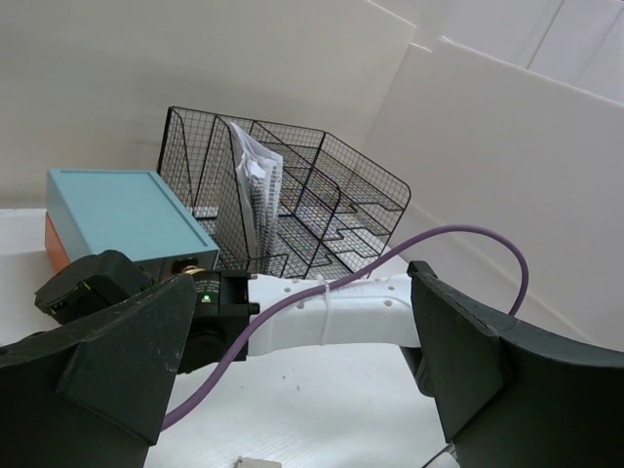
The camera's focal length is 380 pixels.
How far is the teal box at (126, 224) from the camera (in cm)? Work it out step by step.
Physical size ≈ 20.6 cm
Edge pixels: (53, 223), (200, 225)
Size in pixels = √((200 - 53)² + (225 - 223)²) = 147 px
Distance from the camera = focal length · physical size / size in pixels = 380 · 20.6 / 147 = 53.3 cm
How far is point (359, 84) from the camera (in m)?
1.009
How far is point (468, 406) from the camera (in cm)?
9.4
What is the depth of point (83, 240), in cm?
46.3
